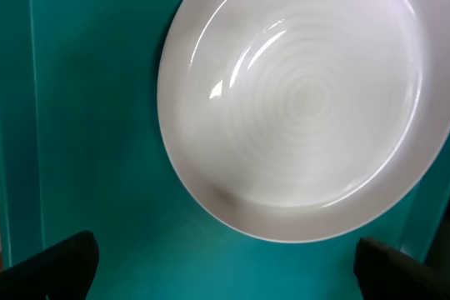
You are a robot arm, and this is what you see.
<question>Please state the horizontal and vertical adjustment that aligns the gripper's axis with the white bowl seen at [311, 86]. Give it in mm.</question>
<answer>Right 54mm, up 33mm</answer>
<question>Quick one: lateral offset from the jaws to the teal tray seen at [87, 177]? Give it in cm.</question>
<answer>Left 8.8cm</answer>
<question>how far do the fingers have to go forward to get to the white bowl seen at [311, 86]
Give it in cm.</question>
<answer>Around 10.4cm</answer>
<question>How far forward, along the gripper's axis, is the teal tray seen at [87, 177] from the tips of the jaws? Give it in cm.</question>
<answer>Around 7.4cm</answer>
